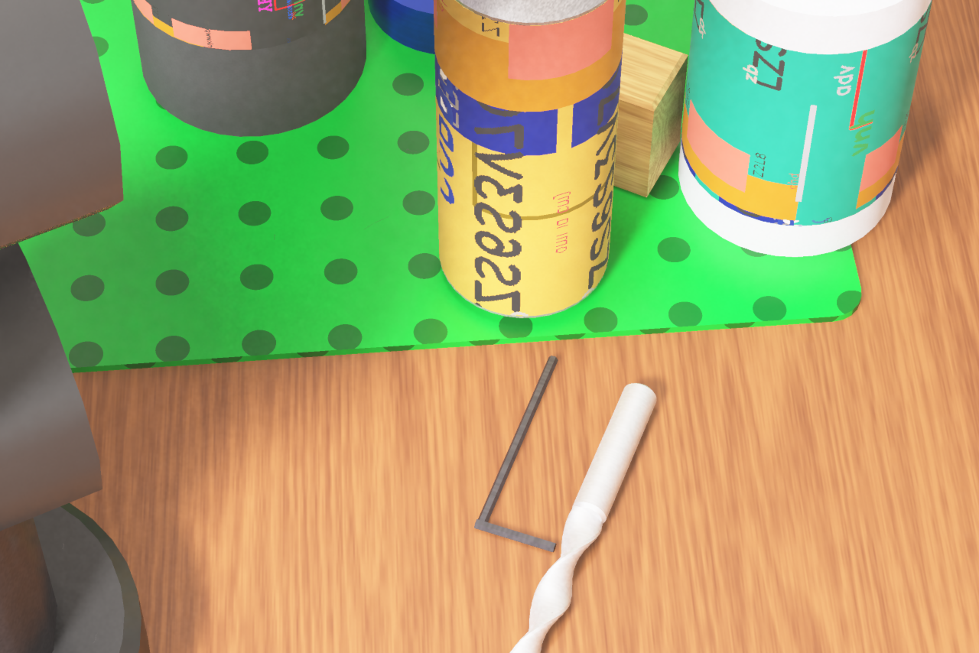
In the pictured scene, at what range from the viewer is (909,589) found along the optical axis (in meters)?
0.67

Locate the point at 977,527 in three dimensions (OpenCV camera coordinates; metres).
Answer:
(0.141, 0.058, 0.681)

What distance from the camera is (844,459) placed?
0.69m

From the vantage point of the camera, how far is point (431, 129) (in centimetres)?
77.2

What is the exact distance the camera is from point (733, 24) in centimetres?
67.5

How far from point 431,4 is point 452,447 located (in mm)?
166

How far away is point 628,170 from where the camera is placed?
29.41 inches

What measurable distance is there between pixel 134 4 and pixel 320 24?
0.06m

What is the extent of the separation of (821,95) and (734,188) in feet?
0.17

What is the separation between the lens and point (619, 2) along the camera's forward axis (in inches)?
25.01

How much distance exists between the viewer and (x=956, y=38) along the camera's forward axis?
80.3 cm

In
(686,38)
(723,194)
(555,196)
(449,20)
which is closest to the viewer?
(449,20)

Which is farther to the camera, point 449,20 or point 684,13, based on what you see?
point 684,13

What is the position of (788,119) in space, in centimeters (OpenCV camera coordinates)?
(8.8, -6.1, 69.1)

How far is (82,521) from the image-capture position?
640mm

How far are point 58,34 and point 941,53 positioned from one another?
507 millimetres

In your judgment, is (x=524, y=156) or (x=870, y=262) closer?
(x=524, y=156)

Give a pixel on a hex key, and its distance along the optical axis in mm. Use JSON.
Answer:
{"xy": [508, 466], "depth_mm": 690}
